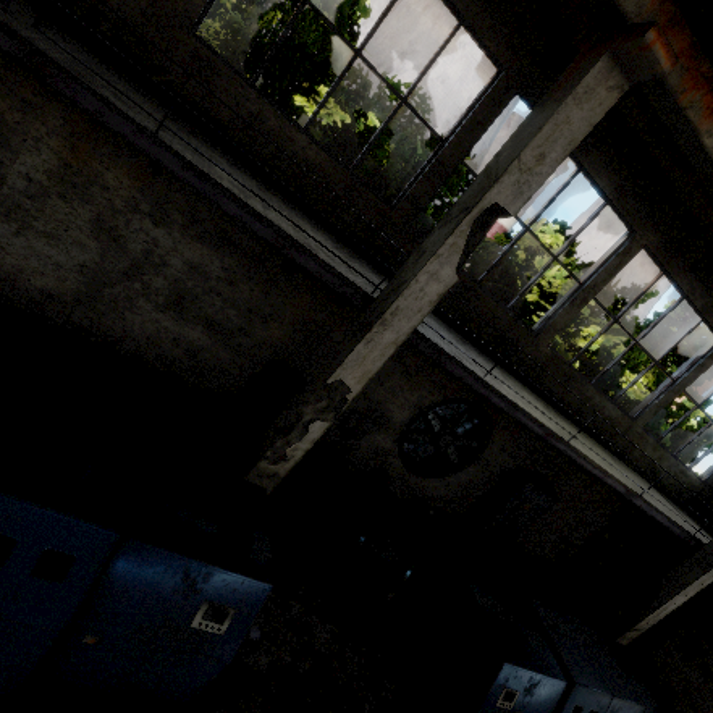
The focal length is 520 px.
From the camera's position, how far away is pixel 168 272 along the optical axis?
27.8 ft

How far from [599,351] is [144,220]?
14646mm

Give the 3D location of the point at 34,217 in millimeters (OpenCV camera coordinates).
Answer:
(-4670, -1985, 7715)

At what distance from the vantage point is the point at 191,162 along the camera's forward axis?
5.52 metres

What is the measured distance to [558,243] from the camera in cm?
1783

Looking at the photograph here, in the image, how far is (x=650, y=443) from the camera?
42.5ft

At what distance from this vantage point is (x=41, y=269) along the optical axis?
317 inches

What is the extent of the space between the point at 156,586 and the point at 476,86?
79327 millimetres

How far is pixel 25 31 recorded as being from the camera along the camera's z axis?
5.00 metres

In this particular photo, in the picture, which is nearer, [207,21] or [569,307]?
[569,307]

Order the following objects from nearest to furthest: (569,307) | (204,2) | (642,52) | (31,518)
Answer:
1. (31,518)
2. (642,52)
3. (204,2)
4. (569,307)

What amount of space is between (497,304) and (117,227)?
6.72 metres

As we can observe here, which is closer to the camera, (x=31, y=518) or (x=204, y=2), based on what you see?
(x=31, y=518)

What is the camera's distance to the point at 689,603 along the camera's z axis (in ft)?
44.6

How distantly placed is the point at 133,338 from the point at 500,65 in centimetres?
728

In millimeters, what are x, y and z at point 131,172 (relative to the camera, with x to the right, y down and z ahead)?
(-3246, -2629, 7708)

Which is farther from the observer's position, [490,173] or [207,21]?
[207,21]

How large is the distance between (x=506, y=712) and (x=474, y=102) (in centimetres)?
882

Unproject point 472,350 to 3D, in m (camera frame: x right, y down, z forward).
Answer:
(2.19, -0.09, 9.72)

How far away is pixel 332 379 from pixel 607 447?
30.1ft

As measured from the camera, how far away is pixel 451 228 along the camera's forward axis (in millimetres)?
6005

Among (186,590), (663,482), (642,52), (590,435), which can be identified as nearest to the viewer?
(186,590)

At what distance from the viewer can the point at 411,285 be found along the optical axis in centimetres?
614
